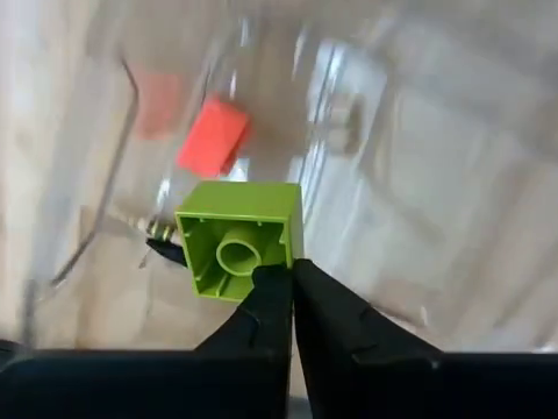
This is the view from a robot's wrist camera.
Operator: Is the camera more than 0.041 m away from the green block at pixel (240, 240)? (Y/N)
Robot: Y
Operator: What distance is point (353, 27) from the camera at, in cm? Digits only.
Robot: 18.1
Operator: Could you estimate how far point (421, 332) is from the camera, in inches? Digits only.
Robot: 9.6
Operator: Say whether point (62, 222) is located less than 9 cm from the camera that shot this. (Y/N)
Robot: N
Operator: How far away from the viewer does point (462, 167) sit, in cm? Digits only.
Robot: 20.8
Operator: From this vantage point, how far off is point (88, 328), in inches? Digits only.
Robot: 9.3
